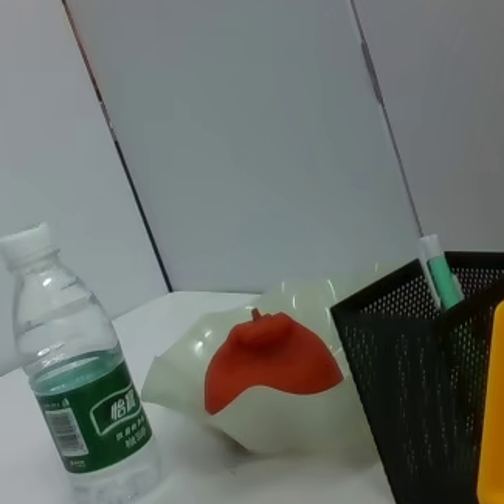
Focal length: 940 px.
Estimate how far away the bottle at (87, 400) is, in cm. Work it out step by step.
Actual size ≈ 17.6 cm
Endpoints: (25, 231), (125, 502)
Size in the image = √((125 − 25)² + (502 − 231)²) = 289 px
Distance from the camera = focal length × actual size ÷ size in the image = 940 × 17.6 ÷ 289 = 57.2 cm
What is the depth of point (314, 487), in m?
0.522
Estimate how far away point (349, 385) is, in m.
0.518
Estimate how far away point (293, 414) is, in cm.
53.0
